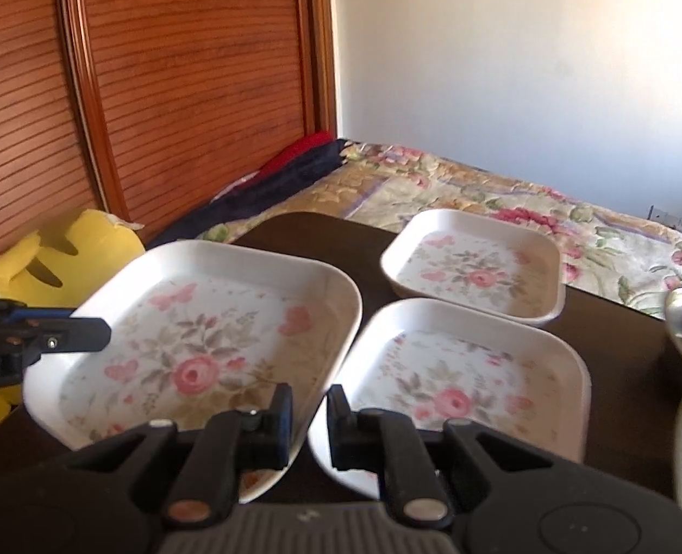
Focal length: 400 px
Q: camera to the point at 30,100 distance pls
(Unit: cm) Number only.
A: 50.5
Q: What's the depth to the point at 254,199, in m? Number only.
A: 0.932
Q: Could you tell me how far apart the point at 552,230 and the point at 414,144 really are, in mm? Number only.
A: 1220
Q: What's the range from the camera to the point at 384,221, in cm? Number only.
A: 93.9
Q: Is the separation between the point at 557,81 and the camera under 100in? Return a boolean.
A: true
